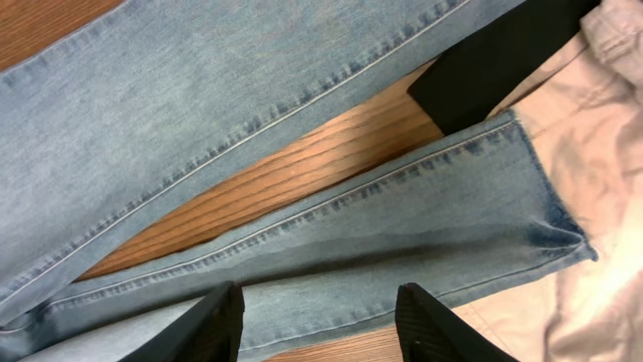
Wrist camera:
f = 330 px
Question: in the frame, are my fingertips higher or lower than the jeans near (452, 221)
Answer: lower

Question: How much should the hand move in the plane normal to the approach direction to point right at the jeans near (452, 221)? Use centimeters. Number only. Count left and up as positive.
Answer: (-11.0, -7.3)

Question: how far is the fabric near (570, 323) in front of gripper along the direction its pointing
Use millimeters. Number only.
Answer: 123

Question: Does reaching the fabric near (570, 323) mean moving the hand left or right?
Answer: right

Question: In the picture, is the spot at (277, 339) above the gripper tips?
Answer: no

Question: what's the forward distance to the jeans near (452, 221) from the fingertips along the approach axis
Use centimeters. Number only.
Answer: 16.1

